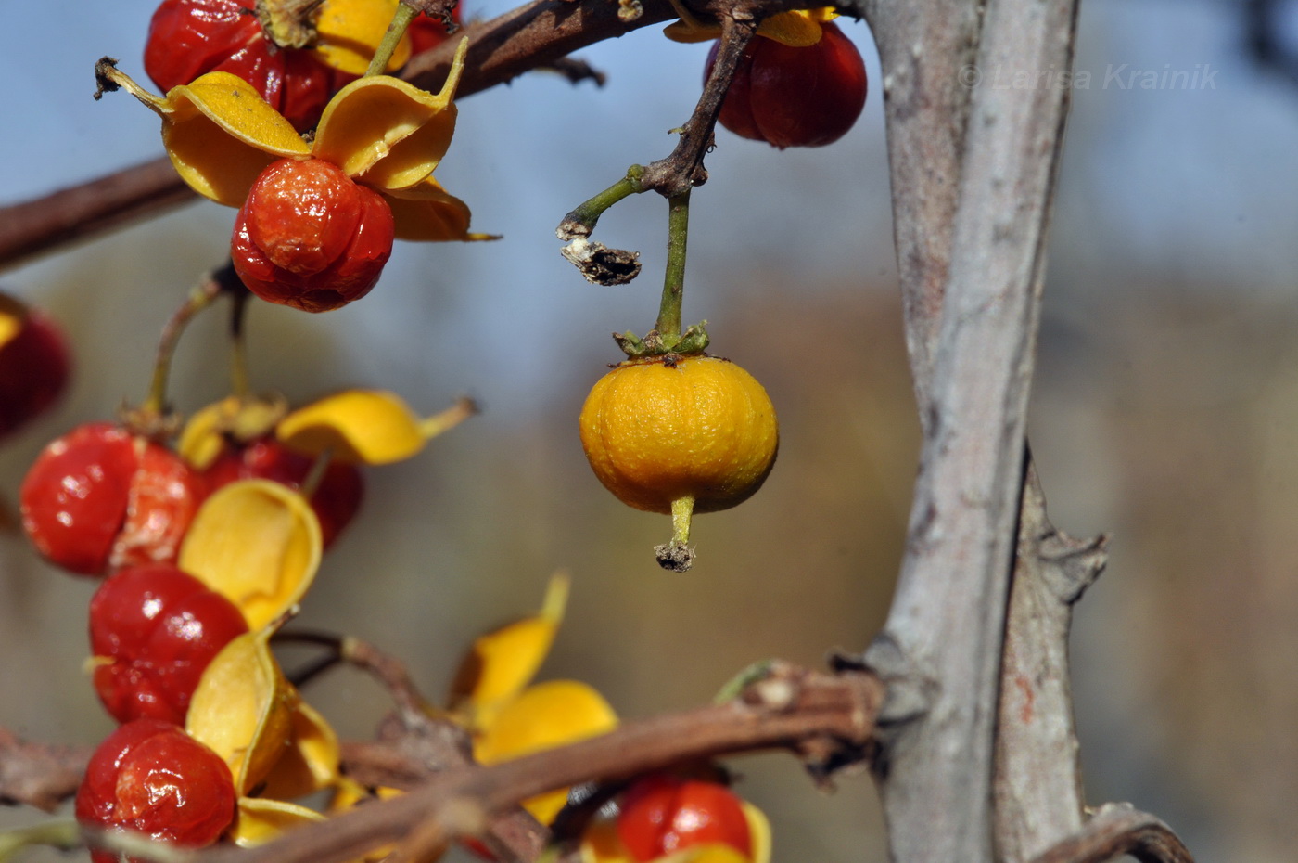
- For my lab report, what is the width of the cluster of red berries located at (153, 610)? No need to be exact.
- ~1 cm.
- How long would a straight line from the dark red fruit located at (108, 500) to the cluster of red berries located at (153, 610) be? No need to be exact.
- ~1 cm.
